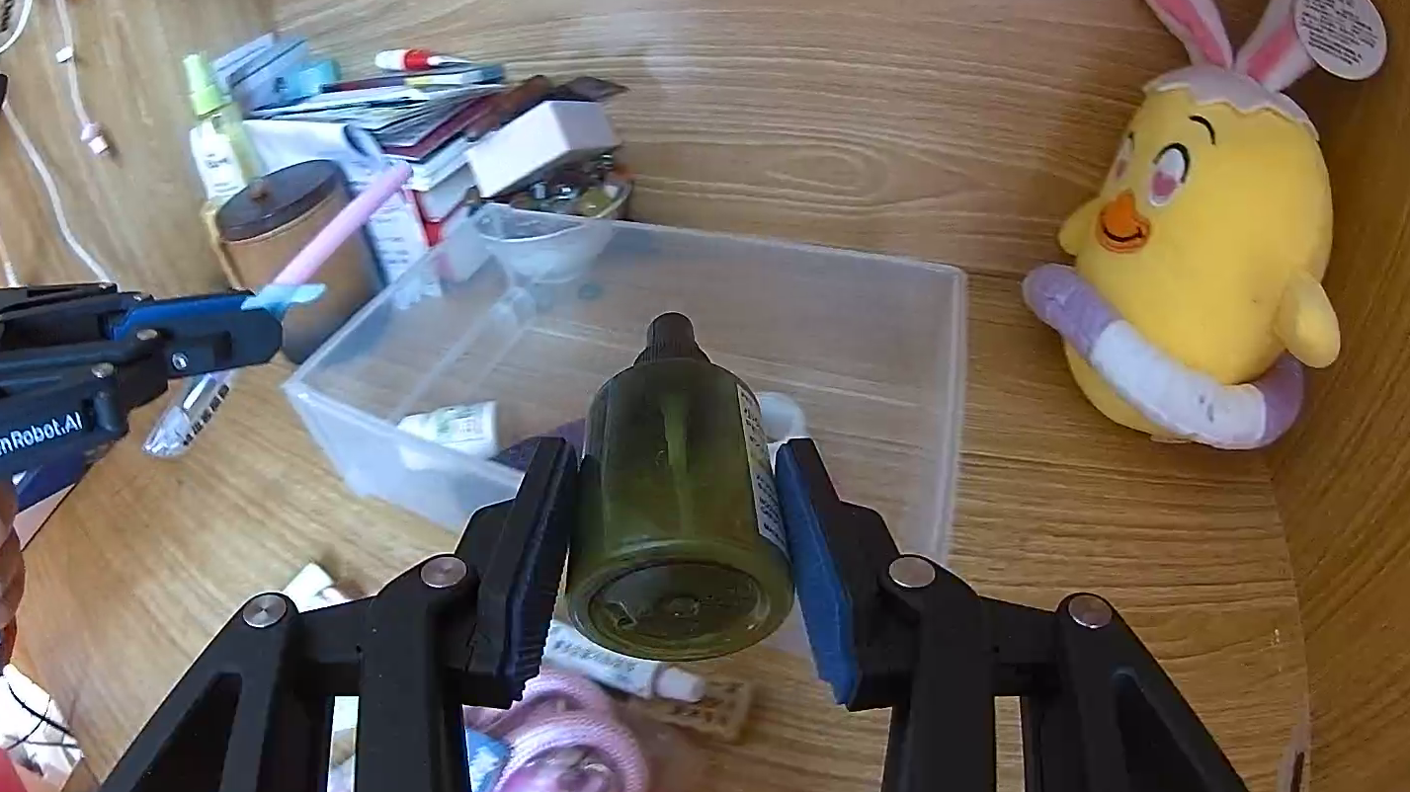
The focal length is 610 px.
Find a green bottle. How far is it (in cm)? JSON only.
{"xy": [680, 545], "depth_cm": 8.6}
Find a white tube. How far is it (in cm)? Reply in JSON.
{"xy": [570, 652], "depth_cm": 18.6}
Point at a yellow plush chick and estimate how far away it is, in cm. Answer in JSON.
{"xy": [1185, 299], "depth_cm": 17.8}
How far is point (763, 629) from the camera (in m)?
0.097
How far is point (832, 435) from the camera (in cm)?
27.6
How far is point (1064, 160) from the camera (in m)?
0.303
